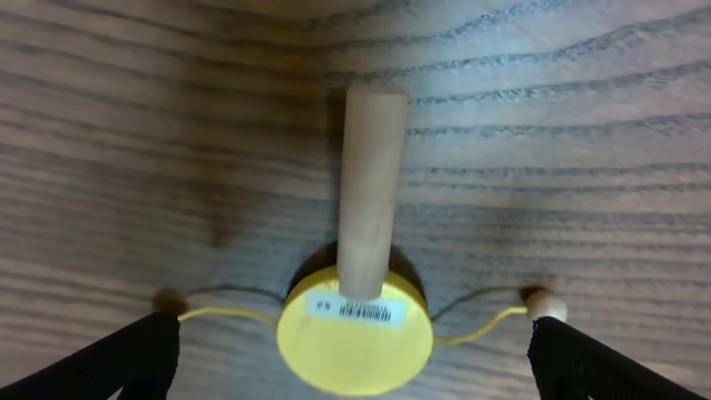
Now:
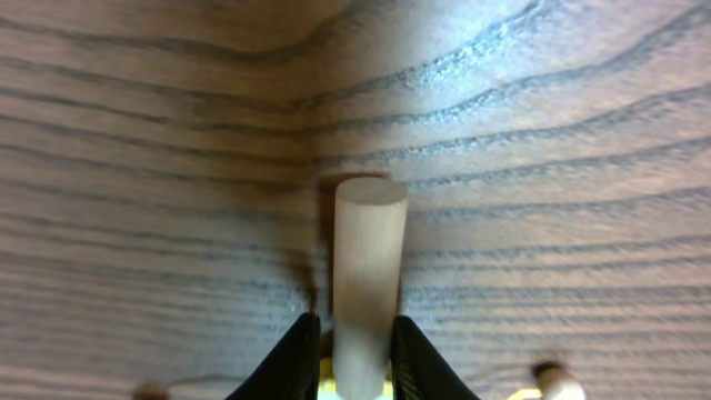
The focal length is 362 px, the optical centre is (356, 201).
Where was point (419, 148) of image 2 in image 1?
[419, 68]
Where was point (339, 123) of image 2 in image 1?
[349, 42]
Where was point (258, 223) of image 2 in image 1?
[274, 135]
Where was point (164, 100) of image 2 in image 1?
[200, 16]
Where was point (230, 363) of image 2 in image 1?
[242, 274]
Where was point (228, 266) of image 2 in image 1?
[245, 175]
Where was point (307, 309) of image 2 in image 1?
[313, 221]
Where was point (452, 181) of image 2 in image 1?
[448, 100]
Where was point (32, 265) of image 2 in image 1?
[75, 167]
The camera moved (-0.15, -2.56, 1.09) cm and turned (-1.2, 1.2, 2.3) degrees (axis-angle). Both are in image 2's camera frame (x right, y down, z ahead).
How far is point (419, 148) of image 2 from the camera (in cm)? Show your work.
In image 1: (419, 68)
Lens distortion: small
Without the rotation = (419, 68) rotated by (1.2, -1.2, -2.3) degrees = (406, 57)
Disparity in y = 57 - 148 = -91 px
Pixels from centre = 57 - 201 = -144 px
Depth = (focal length · move down - pixels from centre · move ahead) / disparity = (362 · (-2.56) - (-144) · 1.09) / (-91) = (-926.72 - (-156.96)) / (-91) = -769.76 / (-91) = 8.5 cm
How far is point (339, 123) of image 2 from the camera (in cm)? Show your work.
In image 1: (349, 42)
Lens distortion: small
Without the rotation = (349, 42) rotated by (1.2, -1.2, -2.3) degrees = (335, 33)
Disparity in y = 33 - 123 = -90 px
Pixels from centre = 33 - 201 = -168 px
Depth = (focal length · move down - pixels from centre · move ahead) / disparity = (362 · (-2.56) - (-168) · 1.09) / (-90) = (-926.72 - (-183.12)) / (-90) = -743.6 / (-90) = 8.3 cm
